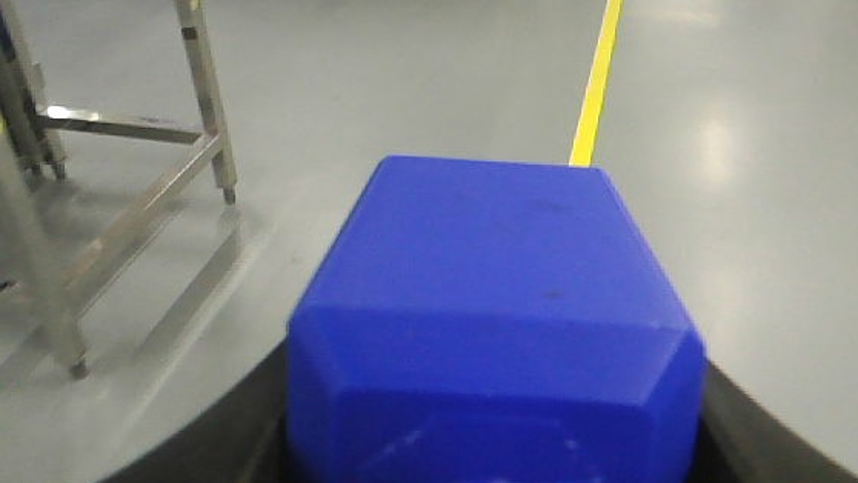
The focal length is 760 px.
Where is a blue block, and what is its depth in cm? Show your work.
Position in the image: (492, 333)
Edge pixels: (290, 365), (703, 367)
Size in pixels = sqrt((703 - 290)^2 + (367 - 365)^2) = 413 px
Physical size: about 4.7 cm
Distance from the camera = focal length * physical size / size in pixels = 760 * 4.7 / 413 = 8.6 cm
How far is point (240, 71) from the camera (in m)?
2.463
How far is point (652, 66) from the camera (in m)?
2.546
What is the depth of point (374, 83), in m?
2.411
